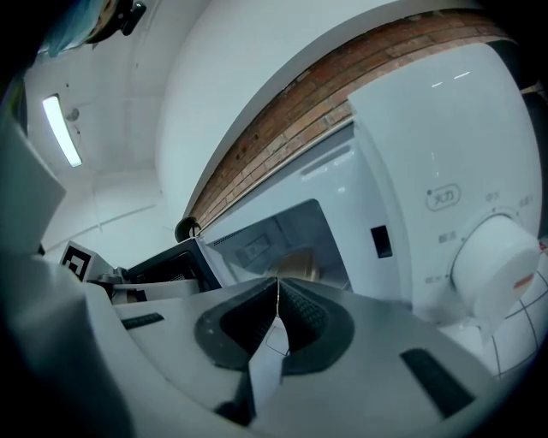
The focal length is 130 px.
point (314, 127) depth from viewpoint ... 17.6 inches
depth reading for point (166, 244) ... 86.2 inches
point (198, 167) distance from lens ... 33.5 inches
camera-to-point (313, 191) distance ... 3.4 inches
